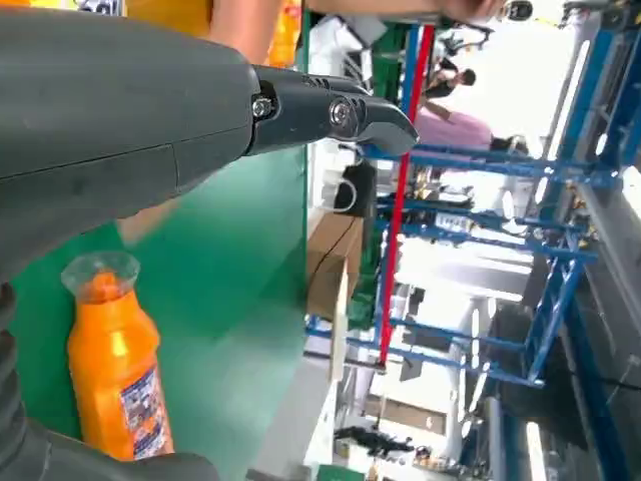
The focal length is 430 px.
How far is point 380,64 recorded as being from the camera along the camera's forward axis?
7.747 feet

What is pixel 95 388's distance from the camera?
36.4cm

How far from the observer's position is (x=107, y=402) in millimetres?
368

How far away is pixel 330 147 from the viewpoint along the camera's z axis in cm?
101.0

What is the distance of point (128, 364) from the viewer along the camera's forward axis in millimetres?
371
